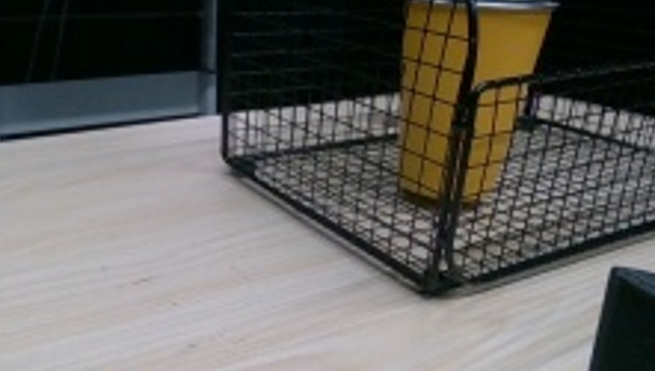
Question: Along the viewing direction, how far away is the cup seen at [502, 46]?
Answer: 38.6cm

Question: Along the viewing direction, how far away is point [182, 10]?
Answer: 242.3cm

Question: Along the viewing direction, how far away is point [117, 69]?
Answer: 235.6cm

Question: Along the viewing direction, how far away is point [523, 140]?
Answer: 58.1cm

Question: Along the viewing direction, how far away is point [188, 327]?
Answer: 26.7cm

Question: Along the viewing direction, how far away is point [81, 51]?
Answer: 226.6cm

